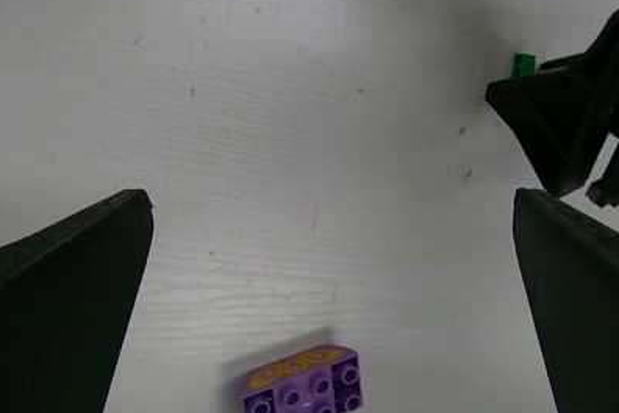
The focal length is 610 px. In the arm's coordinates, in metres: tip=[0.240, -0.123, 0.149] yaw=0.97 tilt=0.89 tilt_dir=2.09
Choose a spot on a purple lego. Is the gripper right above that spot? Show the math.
Purple lego: pixel (296, 393)
Spot straight below the gripper: (188, 140)
Offset right in the image ≈ 0.042 m
Offset up in the image ≈ -0.124 m
Image right, in the arm's axes = (cos(yaw), sin(yaw)) = (cos(0.97), sin(0.97)) = (0.565, 0.825)
Image up, in the arm's axes = (-sin(yaw), cos(yaw)) = (-0.825, 0.565)
Move = offset right * image right + offset up * image up = 0.042 * (0.565, 0.825) + (-0.124) * (-0.825, 0.565) = (0.126, -0.035) m
Target = tip + move = (0.240, -0.123) + (0.126, -0.035) = (0.366, -0.158) m
Length of the move = sqrt(0.126^2 + (-0.035)^2) = 0.131 m
Lined up (within 0.02 m)? 0.131 >= 0.02, so no
